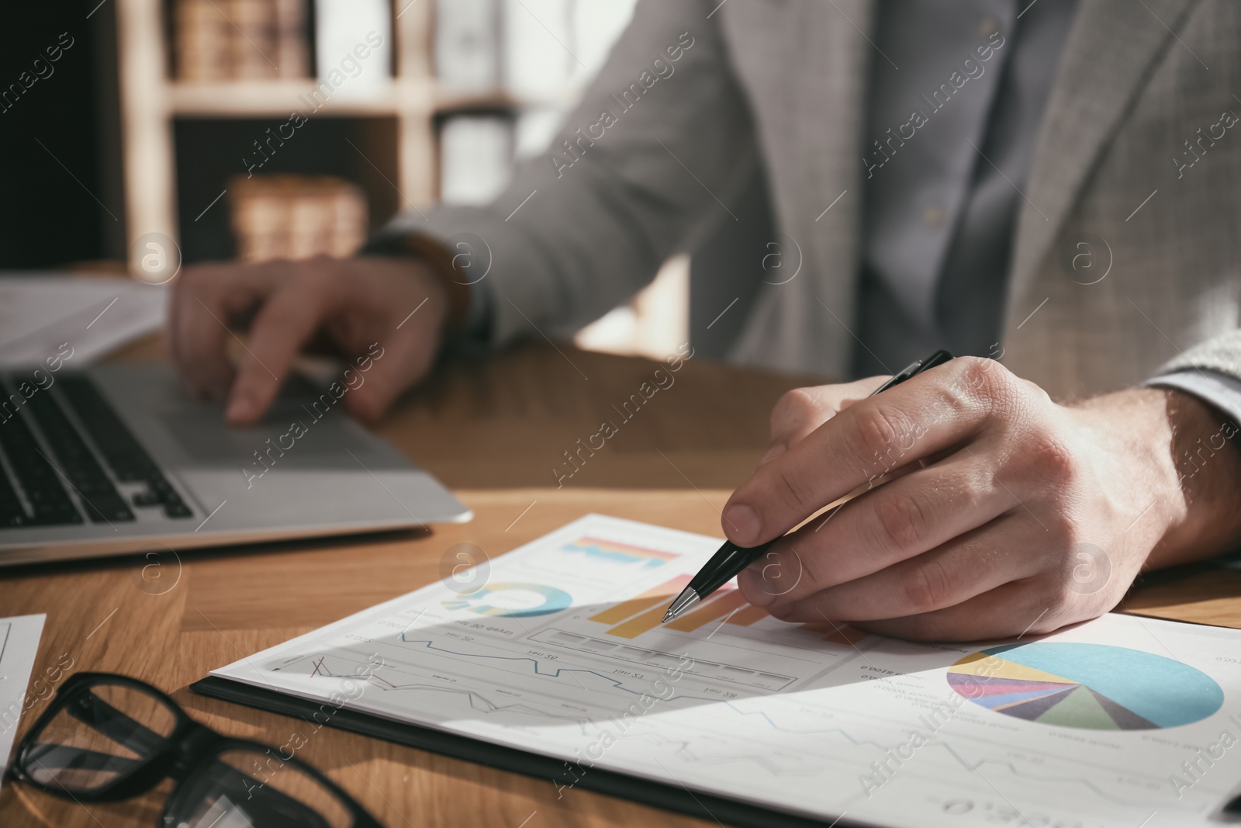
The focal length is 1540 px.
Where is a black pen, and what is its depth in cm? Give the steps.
Position in the image: (752, 554)
Edge pixels: (663, 621), (948, 353)
Size in pixels = √((948 − 663)² + (621 − 353)²) = 391 px
Actual size ≈ 11.5 cm
Distance from the camera = focal length × actual size / size in pixels = 1540 × 11.5 / 391 = 45.3 cm
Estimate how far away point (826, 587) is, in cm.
45.1
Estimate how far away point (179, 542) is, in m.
0.536
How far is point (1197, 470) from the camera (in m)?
0.519
